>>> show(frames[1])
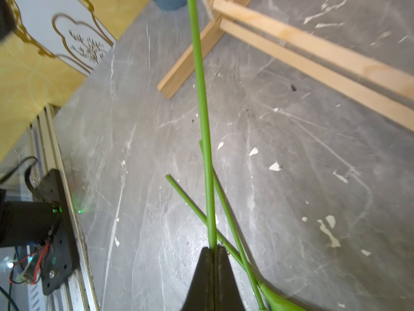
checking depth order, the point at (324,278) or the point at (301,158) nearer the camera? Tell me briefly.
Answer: The point at (324,278).
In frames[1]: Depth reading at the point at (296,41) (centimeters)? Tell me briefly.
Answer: Close to 17.5 cm.
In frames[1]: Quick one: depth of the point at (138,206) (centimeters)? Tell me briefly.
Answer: I'd estimate 25.2 cm.
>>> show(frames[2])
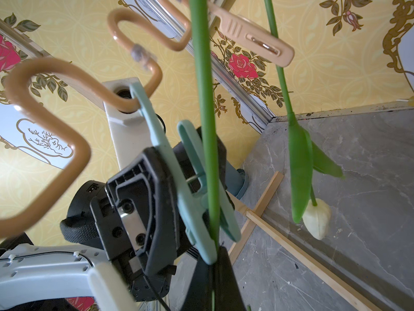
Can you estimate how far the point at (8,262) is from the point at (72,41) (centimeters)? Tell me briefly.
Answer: That's roughly 60.7 cm.
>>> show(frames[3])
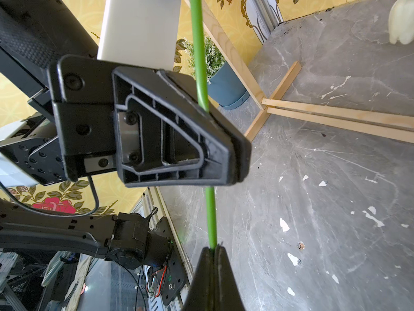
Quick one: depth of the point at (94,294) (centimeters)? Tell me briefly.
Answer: The depth is 57.2 cm.
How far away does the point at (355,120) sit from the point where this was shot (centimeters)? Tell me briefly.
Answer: About 27.3 cm.
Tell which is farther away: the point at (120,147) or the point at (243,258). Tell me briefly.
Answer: the point at (243,258)
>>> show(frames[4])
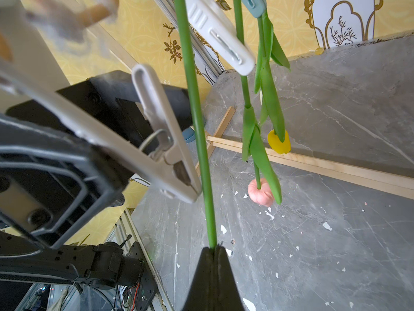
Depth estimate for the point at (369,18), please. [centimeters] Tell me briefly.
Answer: It's roughly 40.0 cm from the lens.
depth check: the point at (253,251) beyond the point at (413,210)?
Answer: Yes.
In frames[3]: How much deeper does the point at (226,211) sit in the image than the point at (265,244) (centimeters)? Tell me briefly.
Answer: The gap is 8.7 cm.
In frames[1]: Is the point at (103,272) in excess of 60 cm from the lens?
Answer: No.
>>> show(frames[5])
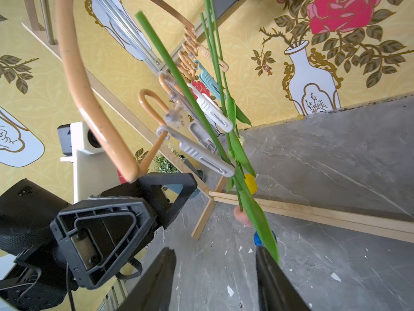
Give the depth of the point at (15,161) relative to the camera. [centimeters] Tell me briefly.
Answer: Looks like 54.8 cm.
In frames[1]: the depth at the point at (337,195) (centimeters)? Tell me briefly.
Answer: Approximately 16.0 cm.
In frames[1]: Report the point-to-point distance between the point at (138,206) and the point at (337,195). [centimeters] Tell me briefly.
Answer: My estimate is 23.9 cm.
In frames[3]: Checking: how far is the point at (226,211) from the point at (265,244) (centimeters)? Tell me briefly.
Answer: That's roughly 10.6 cm.
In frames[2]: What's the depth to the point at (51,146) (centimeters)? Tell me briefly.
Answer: 58.0 cm.
